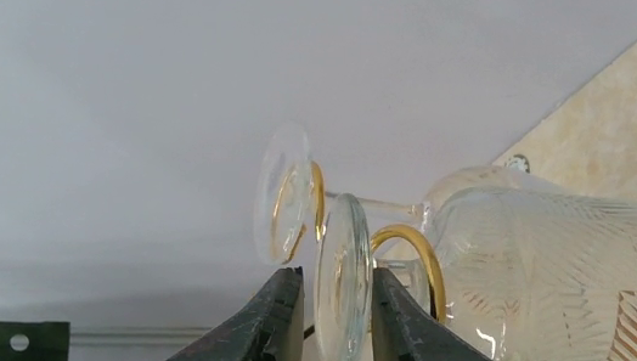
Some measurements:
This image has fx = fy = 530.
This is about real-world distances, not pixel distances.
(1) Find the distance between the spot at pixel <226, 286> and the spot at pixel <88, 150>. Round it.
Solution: Around 0.44 metres
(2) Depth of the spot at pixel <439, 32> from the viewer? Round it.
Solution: Around 0.45 metres
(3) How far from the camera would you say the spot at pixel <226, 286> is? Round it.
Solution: Around 0.93 metres
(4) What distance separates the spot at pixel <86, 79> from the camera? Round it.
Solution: Around 0.47 metres
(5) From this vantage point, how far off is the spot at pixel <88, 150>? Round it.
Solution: Around 0.56 metres
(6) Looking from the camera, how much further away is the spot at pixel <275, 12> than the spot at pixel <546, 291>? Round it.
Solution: Around 0.25 metres
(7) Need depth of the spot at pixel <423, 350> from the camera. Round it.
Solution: Around 0.08 metres
